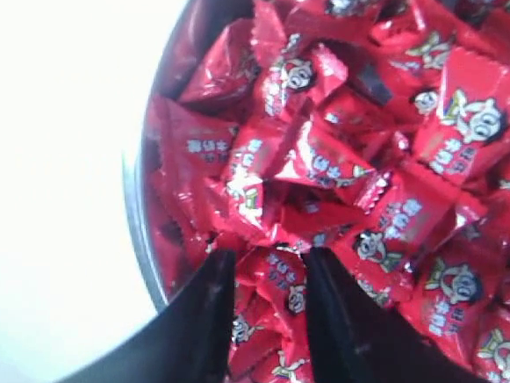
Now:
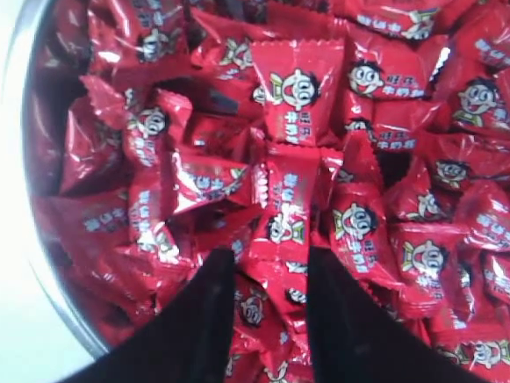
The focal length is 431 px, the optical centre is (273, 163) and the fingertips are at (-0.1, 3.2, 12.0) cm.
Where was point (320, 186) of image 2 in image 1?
[438, 228]
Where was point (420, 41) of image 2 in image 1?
out of view
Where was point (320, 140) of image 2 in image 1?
[468, 184]
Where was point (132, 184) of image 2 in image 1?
[246, 124]
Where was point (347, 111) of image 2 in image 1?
out of view
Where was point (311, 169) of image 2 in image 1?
[440, 208]
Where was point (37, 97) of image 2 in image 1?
out of view
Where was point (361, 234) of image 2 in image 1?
[456, 298]
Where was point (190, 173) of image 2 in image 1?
[313, 148]
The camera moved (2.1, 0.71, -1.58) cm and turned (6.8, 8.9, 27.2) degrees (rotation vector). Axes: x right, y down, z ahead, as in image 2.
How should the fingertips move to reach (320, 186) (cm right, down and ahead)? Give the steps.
Same point in image 1: (438, 228)
Lens distortion: small
Corrected for the turn = (438, 228) rotated by (-6.8, -8.9, -27.2) degrees = (391, 210)
Parallax in x = 391 - 320 = 71 px
Pixels from centre = 391 - 273 = 118 px
Depth = (focal length · move right - pixels from centre · move ahead) / parallax = (431 · 2.1 - 118 · (-1.58)) / 71 = (905.1 - (-186.44)) / 71 = 1091.54 / 71 = 15.4 cm
Right of the camera = (x - centre x) · depth / focal length = (320 - 273) · 15.4 / 431 = 1.7 cm
Down from the camera = (y - centre y) · depth / focal length = (186 - 163) · 15.4 / 431 = 0.8 cm
Offset = (right, down, depth) - fingertips = (1.7, 0.8, 15.4) - (-0.1, 3.2, 12.0) = (1.8, -2.4, 3.4) cm
Would closing now pinch that exact spot? no
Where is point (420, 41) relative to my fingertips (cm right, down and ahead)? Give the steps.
Same point in image 1: out of view, so can't triangulate
Depth ≈ 14.4 cm
Right of the camera = (x - centre x) · depth / focal length = (420 - 273) · 14.4 / 431 = 4.9 cm
Down from the camera = (y - centre y) · depth / focal length = (41 - 163) · 14.4 / 431 = -4.1 cm
Offset = (right, down, depth) - fingertips = (4.9, -4.1, 14.4) - (-0.1, 3.2, 12.0) = (5.0, -7.3, 2.4) cm
Would closing now pinch that exact spot? no
